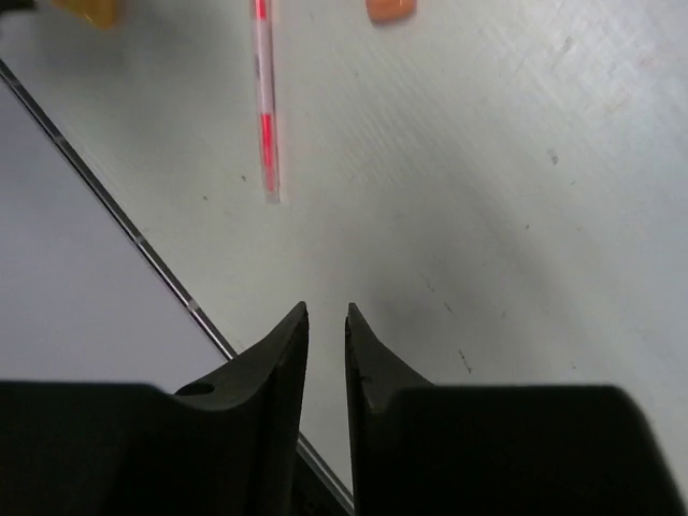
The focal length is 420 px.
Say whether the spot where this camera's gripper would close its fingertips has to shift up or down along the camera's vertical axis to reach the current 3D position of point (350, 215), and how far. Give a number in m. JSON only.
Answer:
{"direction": "up", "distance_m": 0.045}

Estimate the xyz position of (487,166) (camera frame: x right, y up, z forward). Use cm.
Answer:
(7.3, 5.0, 21.4)

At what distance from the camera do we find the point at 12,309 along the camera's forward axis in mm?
398

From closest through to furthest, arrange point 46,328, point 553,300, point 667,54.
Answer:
point 667,54 < point 553,300 < point 46,328

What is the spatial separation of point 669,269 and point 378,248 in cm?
14.5

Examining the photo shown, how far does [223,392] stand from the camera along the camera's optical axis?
0.239 feet

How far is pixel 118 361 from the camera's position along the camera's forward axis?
1.199 feet

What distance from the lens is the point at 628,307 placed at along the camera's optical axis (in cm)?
21.2

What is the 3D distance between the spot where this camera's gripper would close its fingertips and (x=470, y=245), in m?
0.11

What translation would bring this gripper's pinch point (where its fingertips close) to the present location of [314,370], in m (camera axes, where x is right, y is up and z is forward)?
(-0.015, -0.058, 0.147)

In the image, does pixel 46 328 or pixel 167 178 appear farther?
pixel 46 328

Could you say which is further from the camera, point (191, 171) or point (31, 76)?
point (31, 76)

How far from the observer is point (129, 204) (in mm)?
308

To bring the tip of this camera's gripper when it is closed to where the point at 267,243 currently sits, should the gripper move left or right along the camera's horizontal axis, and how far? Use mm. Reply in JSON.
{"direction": "left", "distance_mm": 44}

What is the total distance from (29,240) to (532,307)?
15.59 inches

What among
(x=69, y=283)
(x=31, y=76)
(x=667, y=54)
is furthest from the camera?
(x=69, y=283)

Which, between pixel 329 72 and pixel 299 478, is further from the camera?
pixel 299 478

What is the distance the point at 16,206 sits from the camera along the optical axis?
0.35 m

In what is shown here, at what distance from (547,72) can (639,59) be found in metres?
0.04

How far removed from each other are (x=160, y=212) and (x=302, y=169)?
0.390 feet

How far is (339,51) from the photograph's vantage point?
222 millimetres

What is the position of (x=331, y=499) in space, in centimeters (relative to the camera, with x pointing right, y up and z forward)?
(-1.0, -18.5, 33.0)

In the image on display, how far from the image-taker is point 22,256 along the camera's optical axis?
367mm

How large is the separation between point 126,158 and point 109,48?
70 millimetres

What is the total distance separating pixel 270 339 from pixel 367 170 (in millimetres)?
152

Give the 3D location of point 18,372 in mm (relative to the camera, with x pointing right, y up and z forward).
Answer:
(-337, -112, 430)

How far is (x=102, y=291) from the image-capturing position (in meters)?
0.34
